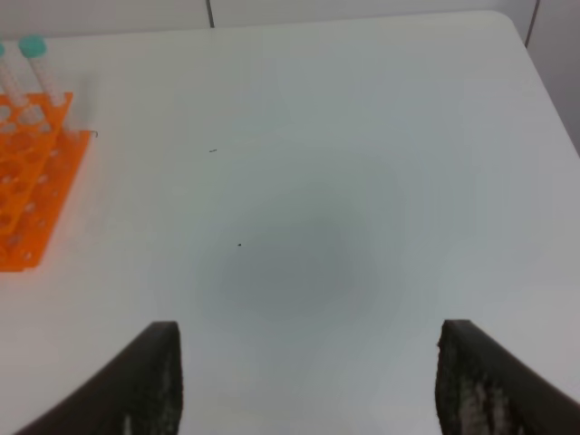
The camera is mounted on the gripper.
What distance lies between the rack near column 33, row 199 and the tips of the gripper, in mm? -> ~408 mm
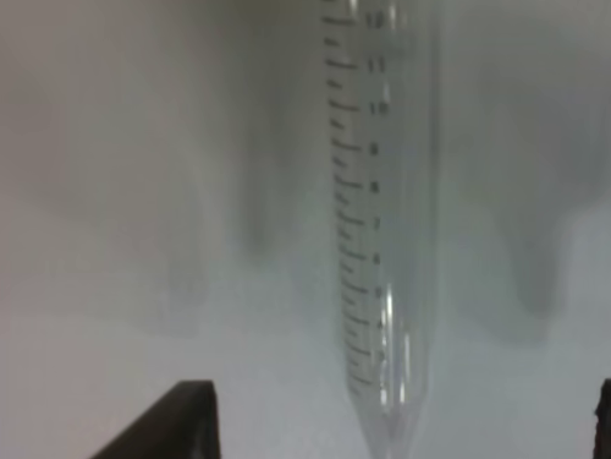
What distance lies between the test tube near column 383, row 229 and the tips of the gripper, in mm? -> ~45 mm
